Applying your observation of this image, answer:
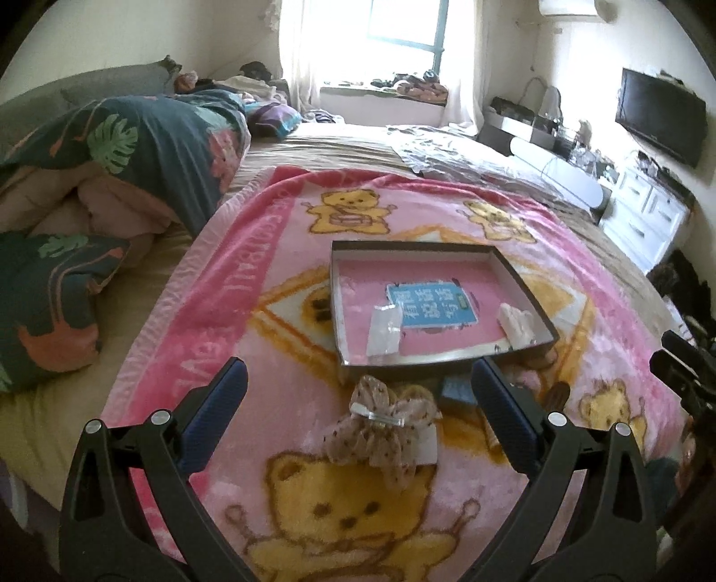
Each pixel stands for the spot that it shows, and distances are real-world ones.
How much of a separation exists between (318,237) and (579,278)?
1.901 feet

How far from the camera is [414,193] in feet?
2.26

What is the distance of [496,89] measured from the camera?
2.14 m

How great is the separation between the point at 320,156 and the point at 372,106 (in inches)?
77.22

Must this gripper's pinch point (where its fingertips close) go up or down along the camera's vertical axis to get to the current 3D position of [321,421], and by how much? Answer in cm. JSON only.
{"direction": "down", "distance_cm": 9.9}

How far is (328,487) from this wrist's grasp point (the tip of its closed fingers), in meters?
0.16

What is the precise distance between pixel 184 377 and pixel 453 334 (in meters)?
0.34

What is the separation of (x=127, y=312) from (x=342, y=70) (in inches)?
117.70

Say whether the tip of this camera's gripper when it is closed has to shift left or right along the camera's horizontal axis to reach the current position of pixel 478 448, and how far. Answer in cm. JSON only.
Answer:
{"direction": "right", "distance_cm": 12.2}

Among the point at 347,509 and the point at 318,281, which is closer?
the point at 347,509

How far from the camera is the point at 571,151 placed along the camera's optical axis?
154.8cm

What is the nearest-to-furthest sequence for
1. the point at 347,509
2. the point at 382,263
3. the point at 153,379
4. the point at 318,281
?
1. the point at 347,509
2. the point at 153,379
3. the point at 318,281
4. the point at 382,263

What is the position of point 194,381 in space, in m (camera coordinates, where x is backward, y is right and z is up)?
(-0.261, -0.185, -0.109)

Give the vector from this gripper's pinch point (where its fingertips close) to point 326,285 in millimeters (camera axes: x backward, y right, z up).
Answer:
(-272, -45, 34)

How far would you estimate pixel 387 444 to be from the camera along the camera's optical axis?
0.20 meters

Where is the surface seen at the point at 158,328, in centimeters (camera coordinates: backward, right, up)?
(-30.4, -27.4, -5.9)

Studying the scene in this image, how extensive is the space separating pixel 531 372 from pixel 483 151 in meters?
1.49

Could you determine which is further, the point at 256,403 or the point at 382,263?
the point at 382,263

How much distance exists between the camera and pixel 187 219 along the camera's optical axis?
40.9 cm

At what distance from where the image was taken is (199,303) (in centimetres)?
35.2

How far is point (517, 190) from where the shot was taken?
32.85 inches

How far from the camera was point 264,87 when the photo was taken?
1744mm

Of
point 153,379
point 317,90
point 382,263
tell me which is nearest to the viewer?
point 153,379

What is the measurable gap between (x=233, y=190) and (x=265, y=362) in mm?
542

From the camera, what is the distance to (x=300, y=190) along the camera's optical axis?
25.12 inches

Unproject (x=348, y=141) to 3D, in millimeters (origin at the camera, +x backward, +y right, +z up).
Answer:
(-1139, -39, 658)
